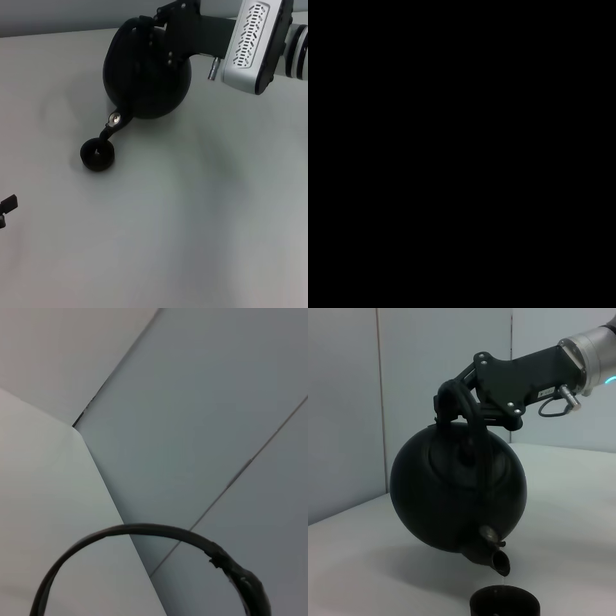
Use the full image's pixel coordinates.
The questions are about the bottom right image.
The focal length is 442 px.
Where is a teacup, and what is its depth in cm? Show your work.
Position in the image: (504, 605)
Endpoints: (469, 600), (537, 600)
Apparent size = 537 − 469 = 68 px
Actual size ≈ 5.0 cm
Distance from the camera = focal length × actual size ÷ apparent size = 442 × 5.0 ÷ 68 = 32.5 cm
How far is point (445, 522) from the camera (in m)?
0.360
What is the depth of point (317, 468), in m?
0.571
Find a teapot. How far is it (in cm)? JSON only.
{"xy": [454, 496], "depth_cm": 35.6}
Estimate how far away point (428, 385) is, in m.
0.724
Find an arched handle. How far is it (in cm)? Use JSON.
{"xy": [472, 422], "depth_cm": 35.0}
